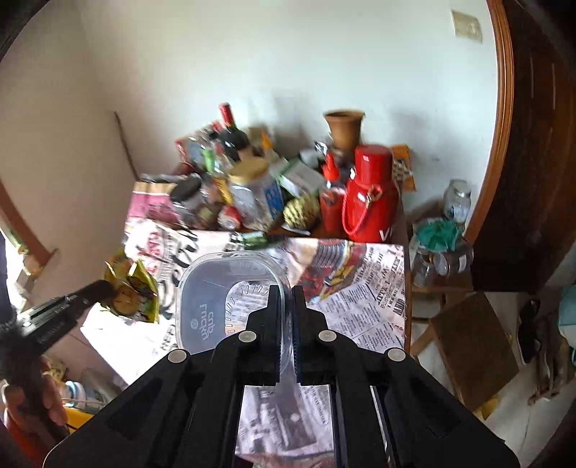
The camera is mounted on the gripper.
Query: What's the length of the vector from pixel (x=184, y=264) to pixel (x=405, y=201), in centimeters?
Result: Approximately 72.5 centimeters
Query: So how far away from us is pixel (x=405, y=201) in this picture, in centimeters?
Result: Approximately 68.6 centimeters
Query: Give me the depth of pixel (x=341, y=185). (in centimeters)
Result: Approximately 41.7 centimeters
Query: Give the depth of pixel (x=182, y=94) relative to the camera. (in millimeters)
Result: Approximately 629 millimeters
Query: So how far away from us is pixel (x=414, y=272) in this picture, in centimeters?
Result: Approximately 62.6 centimeters
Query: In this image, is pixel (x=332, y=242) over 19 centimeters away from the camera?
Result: Yep
